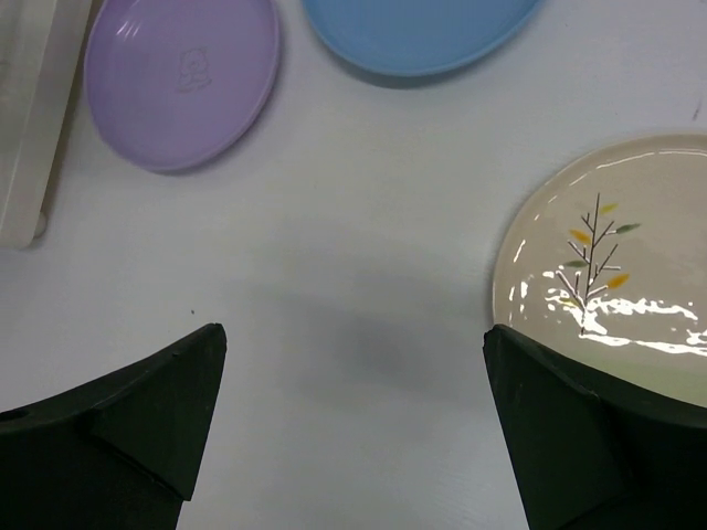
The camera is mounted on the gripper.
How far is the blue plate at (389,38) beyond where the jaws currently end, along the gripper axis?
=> 27.3cm
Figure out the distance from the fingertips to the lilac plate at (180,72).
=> 35.8cm
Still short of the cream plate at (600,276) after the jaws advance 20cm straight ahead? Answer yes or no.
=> no
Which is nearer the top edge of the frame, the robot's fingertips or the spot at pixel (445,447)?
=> the robot's fingertips
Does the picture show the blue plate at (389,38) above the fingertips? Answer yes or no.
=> yes
